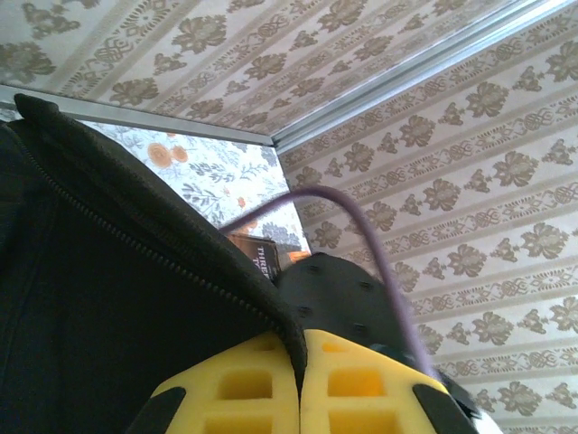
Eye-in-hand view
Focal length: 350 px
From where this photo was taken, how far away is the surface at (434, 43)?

Around 66.0 centimeters

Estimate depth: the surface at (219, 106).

Around 61.6 centimeters

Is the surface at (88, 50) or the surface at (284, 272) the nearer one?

The surface at (284, 272)

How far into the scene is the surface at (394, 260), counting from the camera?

Around 77.4 centimeters

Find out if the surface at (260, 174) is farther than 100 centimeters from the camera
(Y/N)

N

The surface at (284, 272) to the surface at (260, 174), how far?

Around 56.9 centimeters

